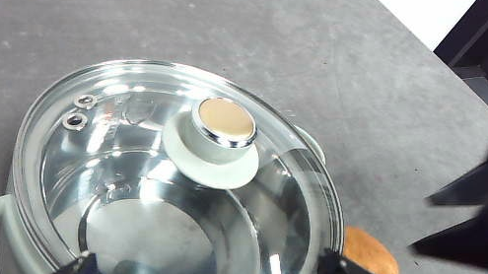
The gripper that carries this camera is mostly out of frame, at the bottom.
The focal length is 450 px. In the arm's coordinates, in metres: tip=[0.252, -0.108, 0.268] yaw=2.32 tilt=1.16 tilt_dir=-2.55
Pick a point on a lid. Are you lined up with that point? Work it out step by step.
Lid: pixel (182, 205)
Where the gripper would land if lowered straight down: below the picture
Offset right in the picture ≈ 0.050 m
Offset up in the picture ≈ 0.218 m
Picture right, in the arm's axes = (cos(yaw), sin(yaw)) = (cos(2.32), sin(2.32)) = (-0.681, 0.732)
Picture up, in the arm's axes = (-sin(yaw), cos(yaw)) = (-0.732, -0.681)
Move = offset right × picture right + offset up × picture up = 0.050 × (-0.681, 0.732) + 0.218 × (-0.732, -0.681) = (-0.194, -0.112) m
New position = tip + move = (0.252, -0.108) + (-0.194, -0.112) = (0.058, -0.220) m
Distance to move = √((-0.194)² + (-0.112)²) = 0.224 m
Lined up (within 0.02 m)? 0.224 ≥ 0.02, so no
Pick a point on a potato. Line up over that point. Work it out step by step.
Potato: pixel (371, 254)
Where the gripper would land if lowered straight down: below the picture
Offset right in the picture ≈ 0.239 m
Offset up in the picture ≈ 0.182 m
Picture right, in the arm's axes = (cos(yaw), sin(yaw)) = (cos(2.32), sin(2.32)) = (-0.681, 0.732)
Picture up, in the arm's axes = (-sin(yaw), cos(yaw)) = (-0.732, -0.681)
Move = offset right × picture right + offset up × picture up = 0.239 × (-0.681, 0.732) + 0.182 × (-0.732, -0.681) = (-0.296, 0.051) m
New position = tip + move = (0.252, -0.108) + (-0.296, 0.051) = (-0.044, -0.057) m
Distance to move = √((-0.296)² + 0.051²) = 0.300 m
Lined up to begin with (within 0.02 m)? 0.300 ≥ 0.02, so no
